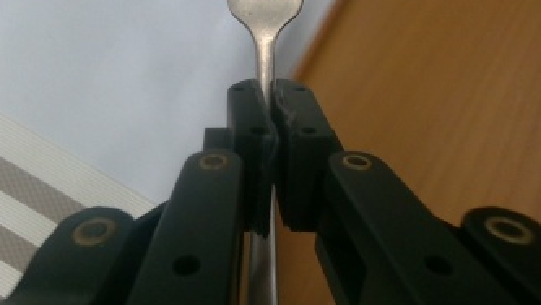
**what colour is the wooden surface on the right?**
it's a warm orangey brown.

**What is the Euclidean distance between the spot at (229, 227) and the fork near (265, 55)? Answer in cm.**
6.7

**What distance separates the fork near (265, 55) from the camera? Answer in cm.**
11.1

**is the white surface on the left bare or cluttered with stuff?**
the part of it that's in view looks bare.

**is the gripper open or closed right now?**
closed on a metal utensil

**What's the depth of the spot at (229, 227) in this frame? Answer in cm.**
6.1

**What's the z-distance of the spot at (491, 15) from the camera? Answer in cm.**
15.0

